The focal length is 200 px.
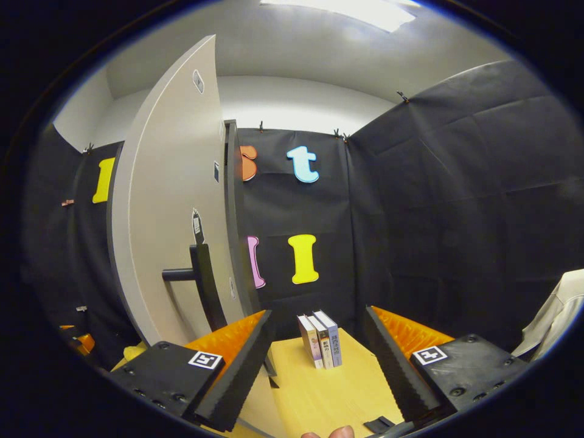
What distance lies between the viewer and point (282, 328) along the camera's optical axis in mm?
887

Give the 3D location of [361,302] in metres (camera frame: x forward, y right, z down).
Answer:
(0.973, 0.388, 0.550)

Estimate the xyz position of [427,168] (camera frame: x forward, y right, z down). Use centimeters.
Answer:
(58.9, 51.5, -22.9)

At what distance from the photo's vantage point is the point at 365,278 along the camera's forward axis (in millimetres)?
964

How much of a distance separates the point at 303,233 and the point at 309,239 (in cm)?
4.9

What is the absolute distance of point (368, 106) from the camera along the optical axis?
1.532 metres

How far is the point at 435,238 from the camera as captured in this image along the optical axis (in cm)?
56.9

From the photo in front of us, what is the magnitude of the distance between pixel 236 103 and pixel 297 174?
81.7cm

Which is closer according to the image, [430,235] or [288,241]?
[430,235]

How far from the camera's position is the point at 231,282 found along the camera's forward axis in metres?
0.338

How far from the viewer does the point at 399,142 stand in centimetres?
72.5

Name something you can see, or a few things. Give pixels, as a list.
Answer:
- cabinet door (165, 213)

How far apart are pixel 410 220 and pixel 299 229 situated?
0.547m

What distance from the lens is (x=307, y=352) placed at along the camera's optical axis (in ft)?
1.895

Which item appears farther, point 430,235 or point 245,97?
point 245,97

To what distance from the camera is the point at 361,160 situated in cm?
104.3

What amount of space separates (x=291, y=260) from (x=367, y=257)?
411mm
